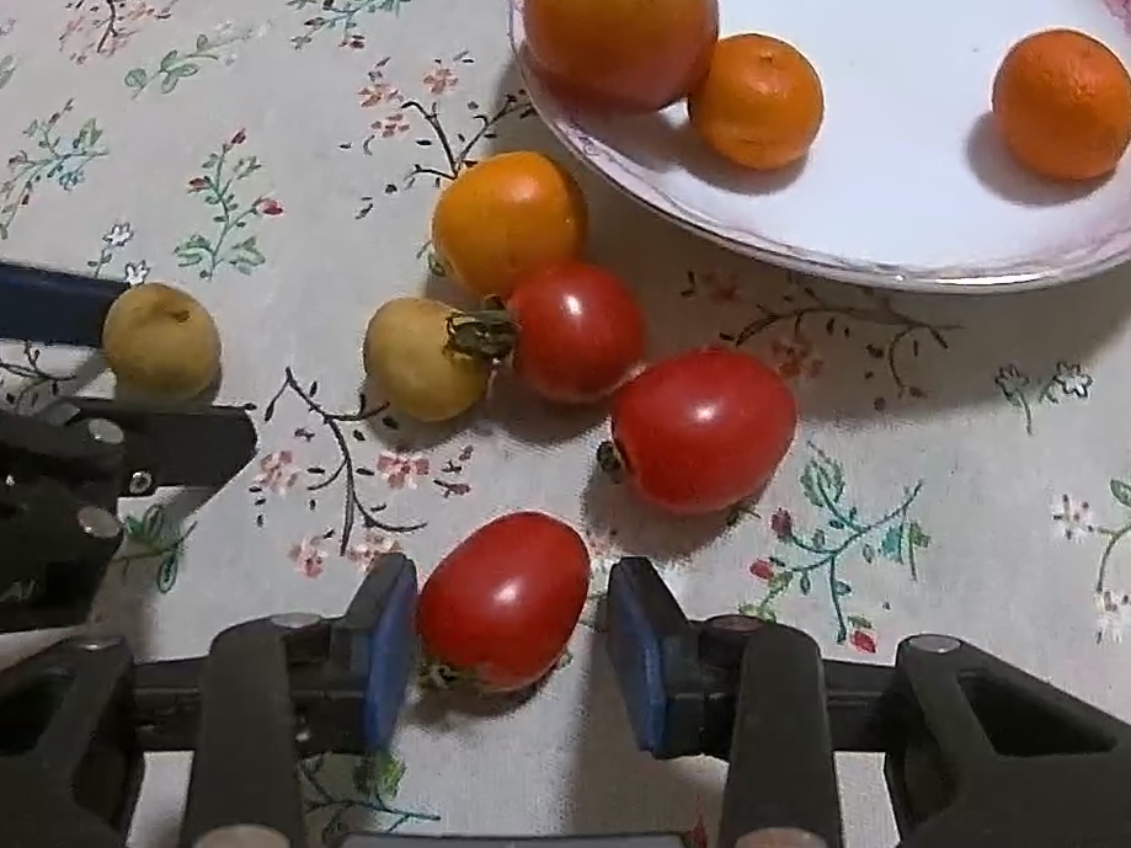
The span of the red cherry tomato from edge to edge is 0.026 m.
